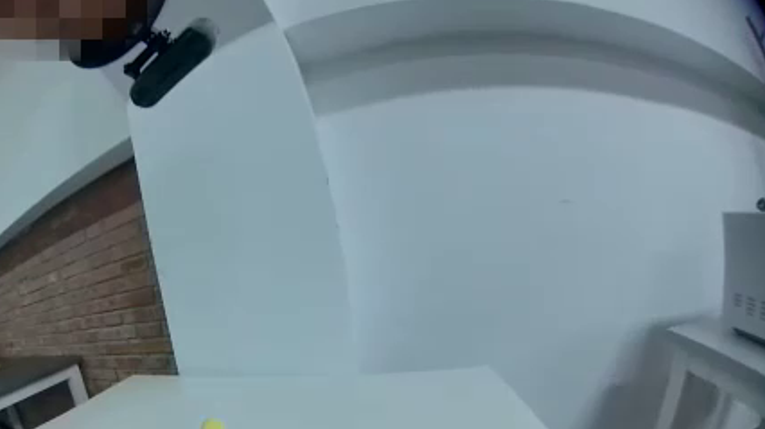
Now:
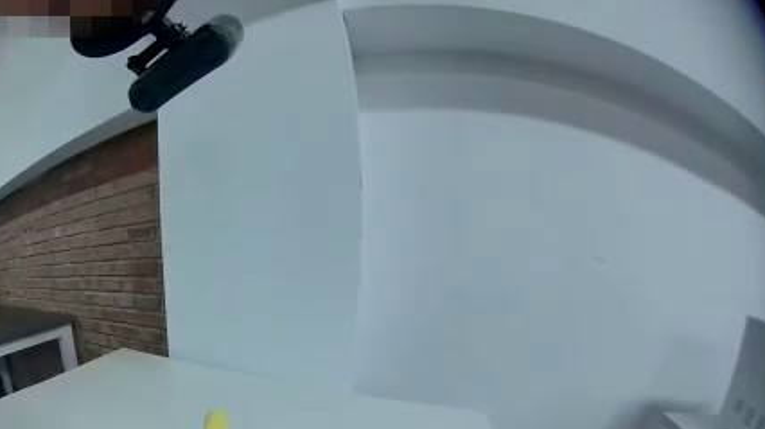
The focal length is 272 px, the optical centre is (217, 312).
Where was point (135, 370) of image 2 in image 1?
[143, 391]
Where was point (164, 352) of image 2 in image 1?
[172, 372]
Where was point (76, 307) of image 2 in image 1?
[80, 347]
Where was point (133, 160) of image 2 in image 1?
[116, 199]
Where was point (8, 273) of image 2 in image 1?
[8, 325]
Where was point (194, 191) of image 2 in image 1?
[178, 215]
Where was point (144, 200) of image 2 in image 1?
[132, 233]
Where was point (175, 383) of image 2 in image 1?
[182, 397]
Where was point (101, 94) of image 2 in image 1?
[78, 140]
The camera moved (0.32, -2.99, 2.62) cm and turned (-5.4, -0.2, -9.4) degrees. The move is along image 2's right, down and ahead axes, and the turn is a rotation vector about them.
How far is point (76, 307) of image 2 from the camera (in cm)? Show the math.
Match in image 1: (80, 347)
Lens distortion: too large to triangulate
Depth ~ 107.1 cm
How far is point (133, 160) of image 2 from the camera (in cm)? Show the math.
Match in image 1: (116, 199)
Lens distortion: too large to triangulate
Depth ~ 77.4 cm
